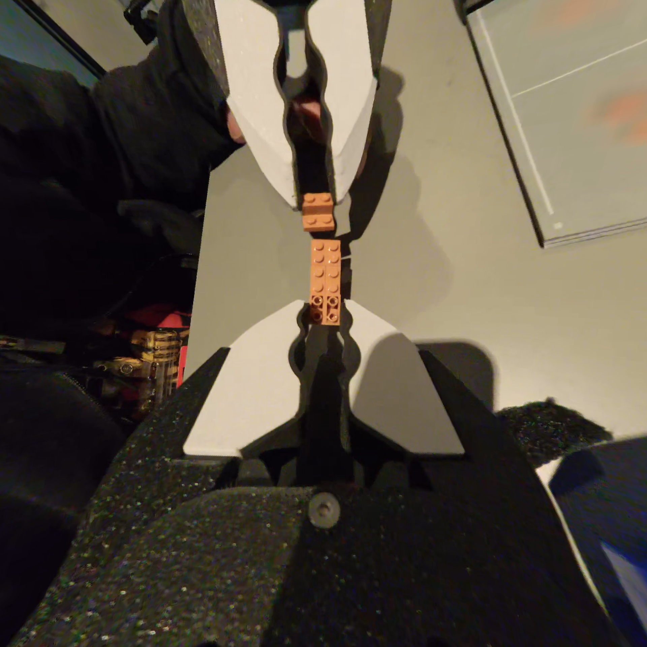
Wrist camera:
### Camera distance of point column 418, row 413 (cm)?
7.3 centimetres

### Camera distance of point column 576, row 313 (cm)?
11.5 centimetres

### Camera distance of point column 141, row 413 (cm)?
22.7 centimetres

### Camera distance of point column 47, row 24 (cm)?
50.7 centimetres

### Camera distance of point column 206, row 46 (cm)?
12.0 centimetres

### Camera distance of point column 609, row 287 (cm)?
11.3 centimetres

